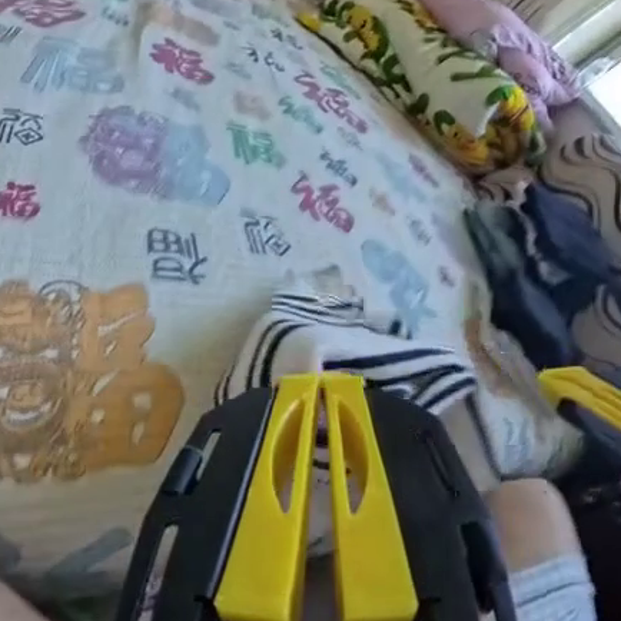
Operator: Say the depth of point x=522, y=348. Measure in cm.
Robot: It's 83.2 centimetres away.
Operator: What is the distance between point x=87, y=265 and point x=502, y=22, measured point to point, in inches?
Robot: Just about 68.2 inches.
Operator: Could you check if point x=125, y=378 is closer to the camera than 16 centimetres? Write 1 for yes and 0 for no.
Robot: 0
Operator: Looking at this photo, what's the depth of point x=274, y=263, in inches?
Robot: Approximately 22.7 inches.
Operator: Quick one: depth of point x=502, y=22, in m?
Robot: About 1.278 metres from the camera.
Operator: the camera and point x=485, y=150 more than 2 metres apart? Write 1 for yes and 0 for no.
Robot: 0
